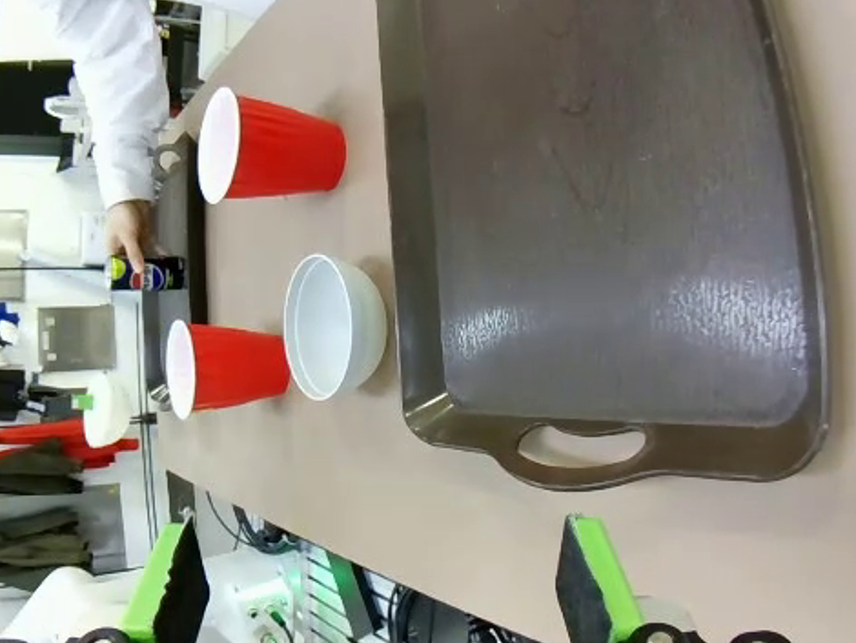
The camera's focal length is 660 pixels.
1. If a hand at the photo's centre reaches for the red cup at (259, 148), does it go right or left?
Left.
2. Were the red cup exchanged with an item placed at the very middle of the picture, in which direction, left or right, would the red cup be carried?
Right.
